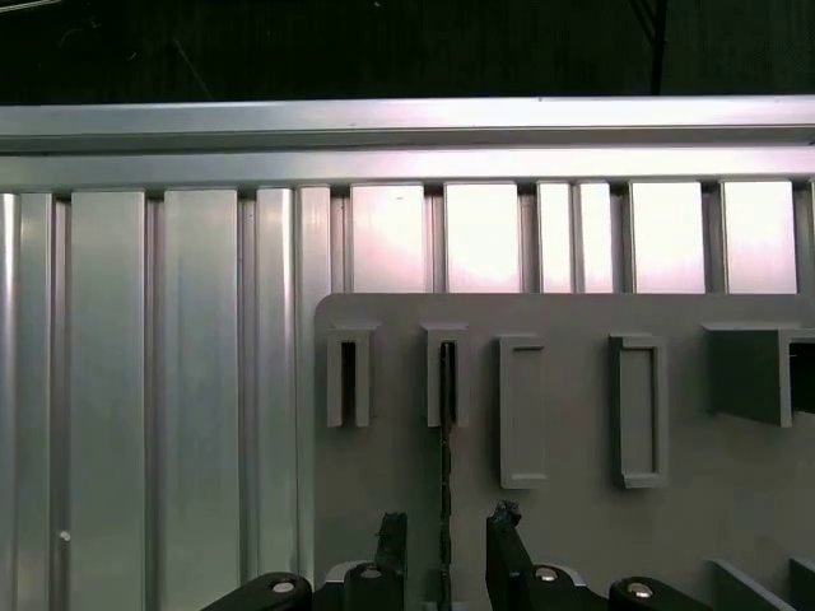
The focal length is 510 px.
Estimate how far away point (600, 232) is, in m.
0.213
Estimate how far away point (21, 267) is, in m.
0.208
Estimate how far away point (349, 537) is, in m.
0.202
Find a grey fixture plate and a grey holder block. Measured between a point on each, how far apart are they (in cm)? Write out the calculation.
Grey fixture plate: pixel (731, 497), depth: about 20.4 cm
Grey holder block: pixel (638, 355), depth: about 19.6 cm
Offset across the image: about 7.2 cm
Depth offset = 20.4 - 19.6 = 0.8 cm
Distance = sqrt(offset across the image^2 + depth offset^2) = sqrt(7.2^2 + 0.8^2) = 7.2 cm
